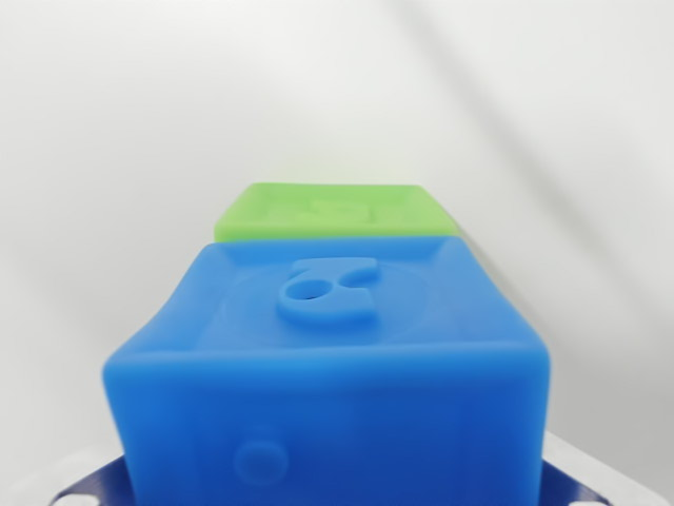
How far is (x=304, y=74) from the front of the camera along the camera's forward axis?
6.16 inches

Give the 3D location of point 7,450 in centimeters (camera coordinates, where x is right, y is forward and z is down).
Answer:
(-12.1, 19.3, 7.1)

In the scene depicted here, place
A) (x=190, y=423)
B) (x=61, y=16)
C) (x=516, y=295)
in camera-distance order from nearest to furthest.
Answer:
(x=190, y=423)
(x=61, y=16)
(x=516, y=295)

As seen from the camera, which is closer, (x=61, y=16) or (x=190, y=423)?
(x=190, y=423)

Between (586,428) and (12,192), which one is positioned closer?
(12,192)

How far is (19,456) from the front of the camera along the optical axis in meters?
0.194

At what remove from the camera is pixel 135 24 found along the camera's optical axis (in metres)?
0.153

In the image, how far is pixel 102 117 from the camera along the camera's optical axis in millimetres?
160

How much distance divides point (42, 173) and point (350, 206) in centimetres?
9.7

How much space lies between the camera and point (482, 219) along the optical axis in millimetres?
169

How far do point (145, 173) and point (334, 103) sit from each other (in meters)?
0.062

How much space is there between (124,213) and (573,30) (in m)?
0.144

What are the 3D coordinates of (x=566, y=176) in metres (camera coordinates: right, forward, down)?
(0.068, 0.165, -0.024)

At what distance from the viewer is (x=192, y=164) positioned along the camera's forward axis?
164mm

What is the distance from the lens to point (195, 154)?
16.3 centimetres

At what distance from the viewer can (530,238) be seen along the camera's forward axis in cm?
17.1

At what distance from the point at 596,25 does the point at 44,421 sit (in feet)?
0.720

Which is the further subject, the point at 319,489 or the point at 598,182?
the point at 598,182

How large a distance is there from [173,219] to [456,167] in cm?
9.0

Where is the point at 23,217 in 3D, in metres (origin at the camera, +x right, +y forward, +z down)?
(-0.101, 0.168, -0.012)

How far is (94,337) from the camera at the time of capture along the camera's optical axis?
18.0 cm

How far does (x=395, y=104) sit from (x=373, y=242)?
6.7 cm

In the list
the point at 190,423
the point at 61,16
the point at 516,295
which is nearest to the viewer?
the point at 190,423
